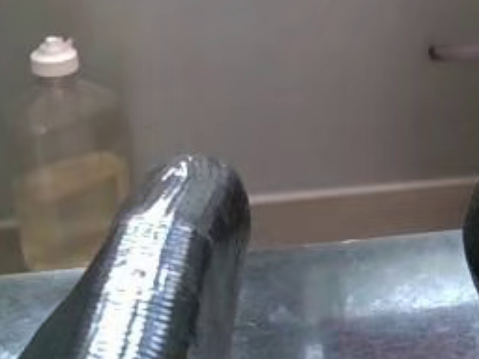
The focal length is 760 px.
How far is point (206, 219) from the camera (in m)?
0.078
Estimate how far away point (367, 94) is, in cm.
59.8
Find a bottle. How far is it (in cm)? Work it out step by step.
Position in the image: (73, 172)
Edge pixels: (21, 153), (126, 153)
Span in pixels = 126 − 21 = 105 px
Real span ≈ 7.0 cm
Distance = focal length × real span ÷ span in pixels = 760 × 7.0 ÷ 105 = 50.7 cm
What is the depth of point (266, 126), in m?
0.590
